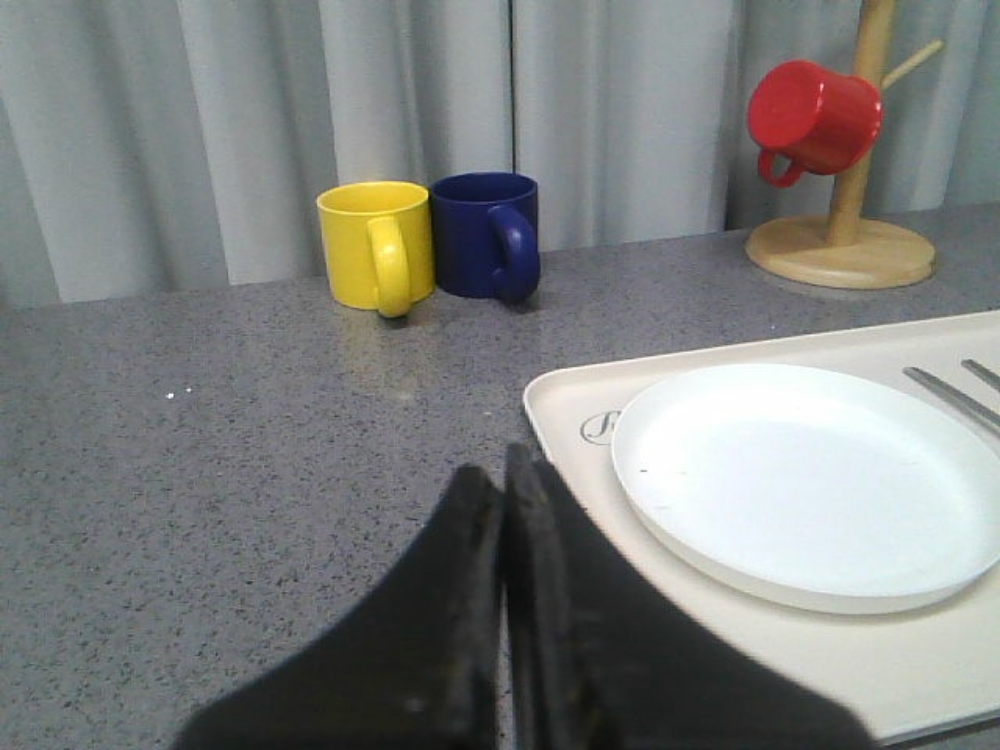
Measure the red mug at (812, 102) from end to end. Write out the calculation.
Real size: about 8.8 cm
Edge pixels: (803, 60), (828, 174)
Size in pixels = sqrt((828 - 803)^2 + (174 - 60)^2) = 117 px
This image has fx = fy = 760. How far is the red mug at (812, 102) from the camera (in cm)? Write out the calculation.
Depth = focal length * real size / size in pixels = 760 * 8.8 / 117 = 57.2 cm
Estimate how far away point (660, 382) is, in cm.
45.3
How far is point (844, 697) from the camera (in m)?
0.284
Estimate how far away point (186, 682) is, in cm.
30.4
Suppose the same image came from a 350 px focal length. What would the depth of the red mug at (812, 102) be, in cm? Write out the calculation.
Depth = focal length * real size / size in pixels = 350 * 8.8 / 117 = 26.3 cm
